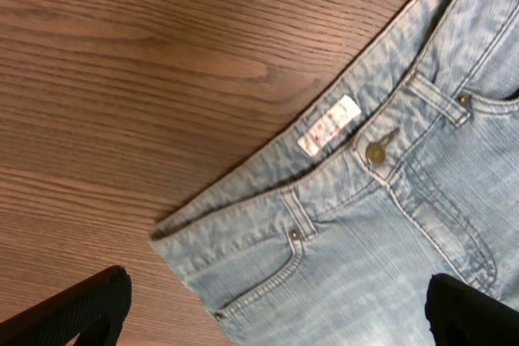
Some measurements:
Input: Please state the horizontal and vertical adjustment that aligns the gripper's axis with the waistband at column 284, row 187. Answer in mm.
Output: 4 mm to the right, 52 mm down
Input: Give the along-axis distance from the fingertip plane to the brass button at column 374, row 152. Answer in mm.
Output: 162 mm
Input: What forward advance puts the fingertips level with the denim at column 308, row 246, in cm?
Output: 15.2 cm
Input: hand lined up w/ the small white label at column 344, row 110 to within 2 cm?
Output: No
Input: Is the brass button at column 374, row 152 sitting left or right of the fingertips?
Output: Right
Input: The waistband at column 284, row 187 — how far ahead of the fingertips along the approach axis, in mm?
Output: 157 mm
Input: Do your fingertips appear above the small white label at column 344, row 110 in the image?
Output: No
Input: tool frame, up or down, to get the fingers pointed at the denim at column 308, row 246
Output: Down
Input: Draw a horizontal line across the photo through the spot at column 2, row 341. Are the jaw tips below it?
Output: No
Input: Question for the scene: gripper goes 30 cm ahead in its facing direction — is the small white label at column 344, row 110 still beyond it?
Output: No
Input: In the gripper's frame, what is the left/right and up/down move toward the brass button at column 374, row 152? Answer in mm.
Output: 75 mm to the right, 23 mm down
